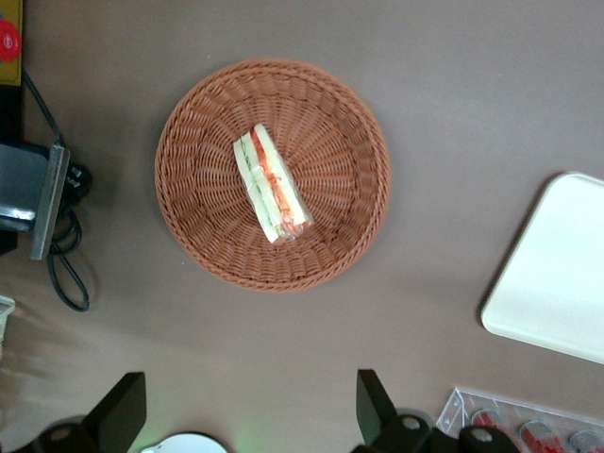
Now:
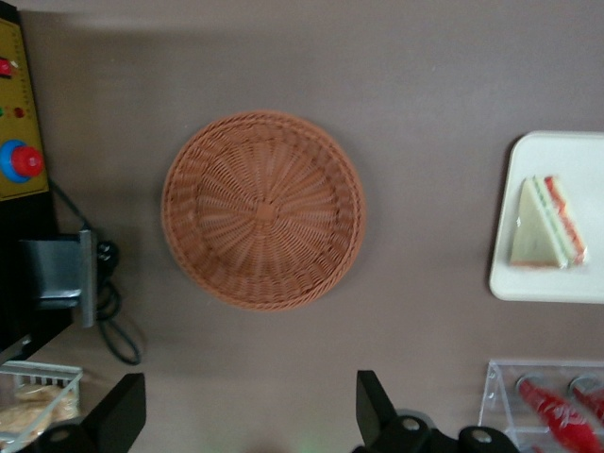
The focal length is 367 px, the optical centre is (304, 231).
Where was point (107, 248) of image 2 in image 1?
[79, 173]
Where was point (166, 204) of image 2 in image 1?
[165, 141]
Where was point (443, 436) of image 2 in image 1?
on the gripper
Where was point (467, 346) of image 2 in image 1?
[439, 369]
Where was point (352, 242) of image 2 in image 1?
[363, 238]
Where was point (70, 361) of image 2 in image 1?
[2, 290]
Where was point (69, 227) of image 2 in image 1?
[36, 136]
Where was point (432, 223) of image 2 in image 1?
[445, 238]
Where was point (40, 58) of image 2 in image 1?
out of view
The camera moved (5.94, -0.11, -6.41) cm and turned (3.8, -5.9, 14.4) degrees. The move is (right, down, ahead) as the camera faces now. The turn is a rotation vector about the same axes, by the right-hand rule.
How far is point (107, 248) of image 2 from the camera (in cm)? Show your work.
Match in image 1: (79, 173)
Lens distortion: small
Corrected for the turn = (79, 173) rotated by (-3.8, 5.9, -14.4) degrees = (125, 250)
Parallax in x = 125 - 107 = 18 px
Pixels from centre = 125 - 304 = -179 px
Depth = (focal length * move right - pixels from centre * move ahead) / parallax = (367 * 5.94 - (-179) * (-6.41)) / 18 = (2179.98 - 1147.39) / 18 = 1032.59 / 18 = 57.4 cm
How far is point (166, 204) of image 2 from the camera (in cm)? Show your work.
Match in image 1: (165, 141)
Lens distortion: small
Corrected for the turn = (165, 141) rotated by (-3.8, 5.9, -14.4) degrees = (194, 200)
Parallax in x = 194 - 166 = 28 px
Pixels from centre = 194 - 304 = -110 px
Depth = (focal length * move right - pixels from centre * move ahead) / parallax = (367 * 5.94 - (-110) * (-6.41)) / 28 = (2179.98 - 705.1) / 28 = 1474.88 / 28 = 52.7 cm
